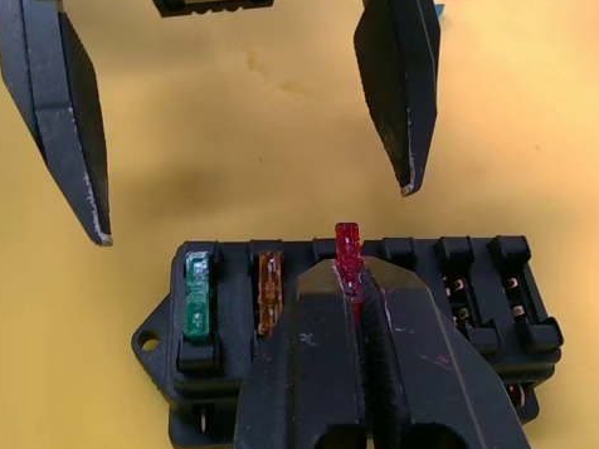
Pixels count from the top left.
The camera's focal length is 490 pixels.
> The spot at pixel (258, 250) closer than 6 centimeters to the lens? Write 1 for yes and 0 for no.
0
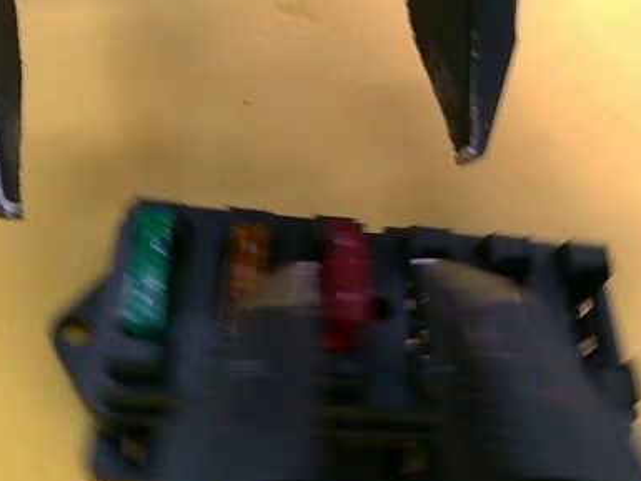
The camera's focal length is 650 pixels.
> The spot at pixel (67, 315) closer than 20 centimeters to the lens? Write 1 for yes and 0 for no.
1
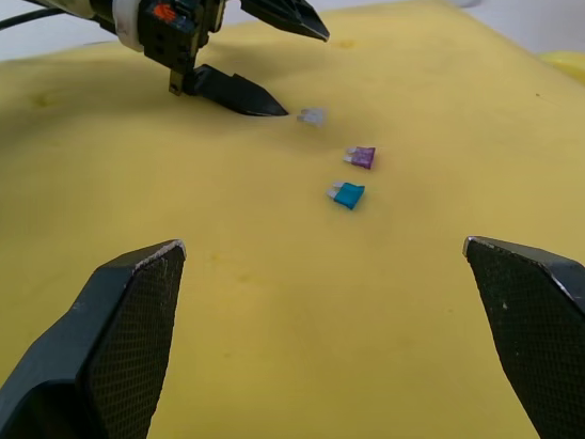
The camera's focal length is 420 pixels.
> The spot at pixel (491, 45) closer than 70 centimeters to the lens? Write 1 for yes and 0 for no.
1
